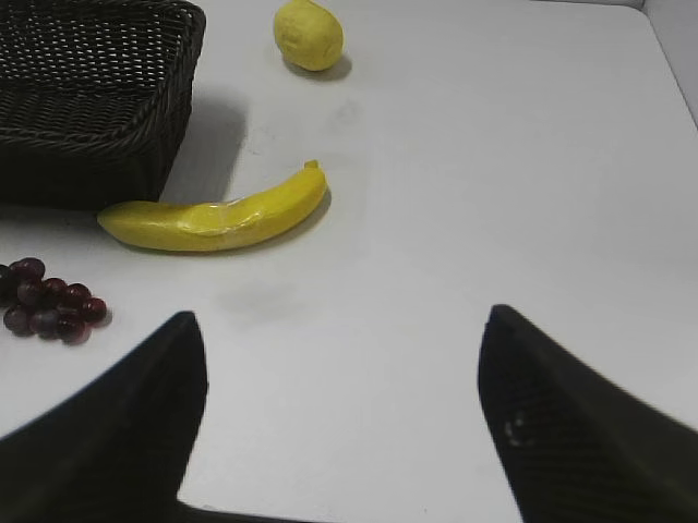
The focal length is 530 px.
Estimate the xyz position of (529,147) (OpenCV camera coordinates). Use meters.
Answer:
(0.167, -0.088, 0.503)

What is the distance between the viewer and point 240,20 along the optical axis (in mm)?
666

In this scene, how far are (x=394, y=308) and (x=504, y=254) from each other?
0.10m

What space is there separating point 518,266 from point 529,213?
0.06 m

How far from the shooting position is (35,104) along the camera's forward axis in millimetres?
543

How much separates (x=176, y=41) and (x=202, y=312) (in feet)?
0.88

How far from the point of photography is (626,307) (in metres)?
0.39

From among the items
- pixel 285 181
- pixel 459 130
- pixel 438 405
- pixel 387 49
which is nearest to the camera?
pixel 438 405

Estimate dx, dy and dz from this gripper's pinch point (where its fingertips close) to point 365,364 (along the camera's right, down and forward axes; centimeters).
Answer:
(1.1, 6.0, 25.2)

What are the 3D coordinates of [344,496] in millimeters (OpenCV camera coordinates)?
(-4, 153, 323)

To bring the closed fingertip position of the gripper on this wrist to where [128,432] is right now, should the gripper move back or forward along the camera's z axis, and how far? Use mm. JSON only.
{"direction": "back", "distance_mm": 40}

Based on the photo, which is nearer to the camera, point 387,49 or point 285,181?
point 285,181

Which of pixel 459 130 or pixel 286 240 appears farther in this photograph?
pixel 459 130

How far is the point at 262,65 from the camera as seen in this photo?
0.60m

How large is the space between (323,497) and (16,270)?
10.66 inches

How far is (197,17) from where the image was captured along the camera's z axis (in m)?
0.48

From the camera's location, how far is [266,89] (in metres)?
0.57

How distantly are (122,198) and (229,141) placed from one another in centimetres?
12.6

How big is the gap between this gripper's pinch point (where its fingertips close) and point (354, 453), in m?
0.24

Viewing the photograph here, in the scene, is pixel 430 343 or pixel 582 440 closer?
pixel 582 440

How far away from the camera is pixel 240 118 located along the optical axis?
1.788ft

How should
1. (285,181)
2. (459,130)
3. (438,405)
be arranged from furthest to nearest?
(459,130) > (285,181) > (438,405)

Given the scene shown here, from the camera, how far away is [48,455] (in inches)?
2.69

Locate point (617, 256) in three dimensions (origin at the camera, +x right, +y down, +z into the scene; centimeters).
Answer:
(20.7, 1.2, 42.0)

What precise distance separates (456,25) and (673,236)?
360 millimetres

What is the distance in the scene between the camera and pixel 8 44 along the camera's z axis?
21.14 inches

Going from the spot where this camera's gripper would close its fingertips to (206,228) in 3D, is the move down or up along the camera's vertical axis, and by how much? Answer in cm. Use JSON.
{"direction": "up", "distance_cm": 3.6}
